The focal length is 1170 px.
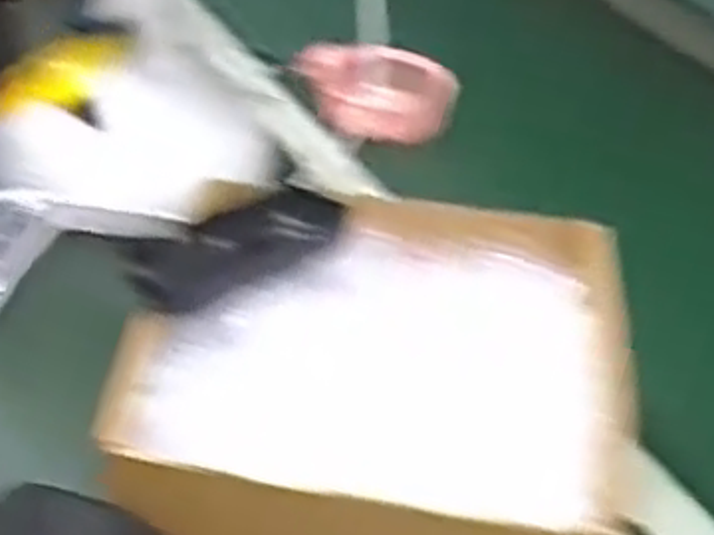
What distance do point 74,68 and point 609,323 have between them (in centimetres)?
34.5

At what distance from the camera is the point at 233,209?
557 millimetres

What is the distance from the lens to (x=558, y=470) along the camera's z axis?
0.498 meters

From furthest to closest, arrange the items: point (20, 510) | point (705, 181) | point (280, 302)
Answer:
point (705, 181) → point (280, 302) → point (20, 510)

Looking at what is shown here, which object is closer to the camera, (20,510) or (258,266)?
(20,510)

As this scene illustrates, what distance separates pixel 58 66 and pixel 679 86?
1.606 feet

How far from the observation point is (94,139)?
0.667 meters

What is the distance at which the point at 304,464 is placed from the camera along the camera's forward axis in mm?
485

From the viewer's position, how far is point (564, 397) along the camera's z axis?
522 mm

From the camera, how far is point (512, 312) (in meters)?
0.550

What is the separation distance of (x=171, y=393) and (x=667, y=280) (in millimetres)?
491

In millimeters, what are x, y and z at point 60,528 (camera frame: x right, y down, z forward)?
(-111, 98, 426)

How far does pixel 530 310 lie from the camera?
1.806 ft

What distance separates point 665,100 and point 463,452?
1.690 ft

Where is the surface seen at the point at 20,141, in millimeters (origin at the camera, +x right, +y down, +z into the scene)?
(-197, -74, 671)

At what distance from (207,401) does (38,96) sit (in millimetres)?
277

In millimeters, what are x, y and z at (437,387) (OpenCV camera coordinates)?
(35, 53, 524)

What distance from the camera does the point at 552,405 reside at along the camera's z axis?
519 millimetres

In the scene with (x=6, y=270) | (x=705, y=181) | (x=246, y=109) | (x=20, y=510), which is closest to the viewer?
(x=20, y=510)

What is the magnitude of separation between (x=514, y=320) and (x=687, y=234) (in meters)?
0.372

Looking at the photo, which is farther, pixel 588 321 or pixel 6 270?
pixel 6 270

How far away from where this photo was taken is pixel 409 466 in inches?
19.57

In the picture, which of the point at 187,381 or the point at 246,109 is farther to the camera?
the point at 246,109
